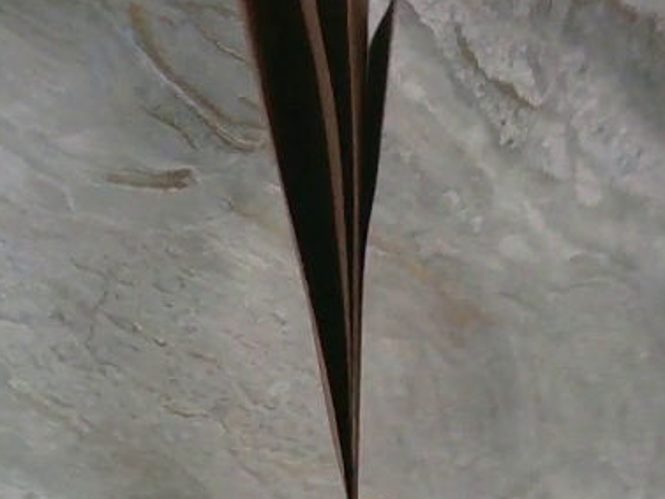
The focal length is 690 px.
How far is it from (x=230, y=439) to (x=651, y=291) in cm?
16.0

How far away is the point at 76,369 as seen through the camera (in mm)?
185

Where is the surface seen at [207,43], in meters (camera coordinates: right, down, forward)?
(-0.037, -0.060, 0.206)

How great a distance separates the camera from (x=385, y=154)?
0.220 metres

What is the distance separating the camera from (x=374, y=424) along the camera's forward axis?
0.687 ft

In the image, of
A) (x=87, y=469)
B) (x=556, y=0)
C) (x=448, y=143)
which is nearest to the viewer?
(x=87, y=469)

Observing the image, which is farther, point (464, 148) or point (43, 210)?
point (464, 148)

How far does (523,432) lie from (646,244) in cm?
8.5

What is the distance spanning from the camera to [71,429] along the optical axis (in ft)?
0.599

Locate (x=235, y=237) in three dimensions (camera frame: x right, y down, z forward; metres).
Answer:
(-0.028, -0.003, 0.202)

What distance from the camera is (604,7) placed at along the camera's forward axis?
0.838 ft

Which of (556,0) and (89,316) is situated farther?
(556,0)

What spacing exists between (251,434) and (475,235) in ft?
0.316

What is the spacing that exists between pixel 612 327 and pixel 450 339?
0.065m

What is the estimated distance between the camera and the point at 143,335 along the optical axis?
191mm

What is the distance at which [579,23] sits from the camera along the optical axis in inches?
9.88

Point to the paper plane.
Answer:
(318, 69)

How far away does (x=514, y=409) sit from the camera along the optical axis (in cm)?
22.6
